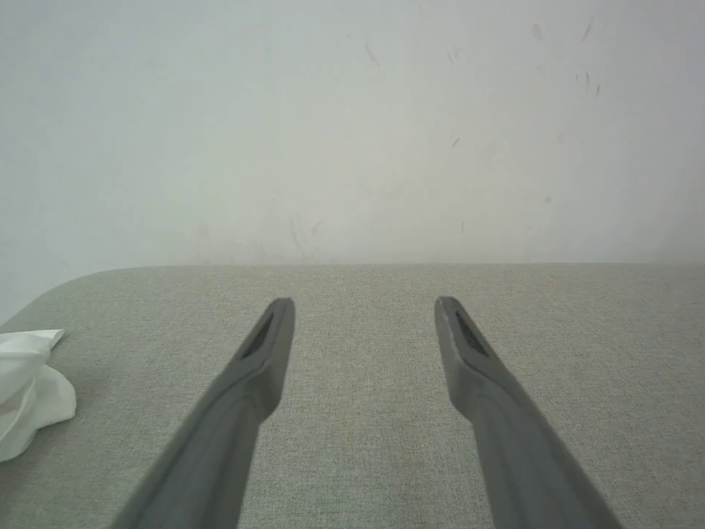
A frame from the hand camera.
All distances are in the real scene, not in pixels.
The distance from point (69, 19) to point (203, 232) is 30.3 cm.
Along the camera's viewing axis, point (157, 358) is 31.2 cm out.
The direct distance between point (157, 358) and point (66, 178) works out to 38.3 cm.
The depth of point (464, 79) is 44.2 cm.
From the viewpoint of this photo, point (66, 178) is 52.8 cm away.
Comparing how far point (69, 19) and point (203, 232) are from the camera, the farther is point (203, 232).
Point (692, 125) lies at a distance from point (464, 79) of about 34.1 cm.
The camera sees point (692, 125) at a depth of 45.8 cm.
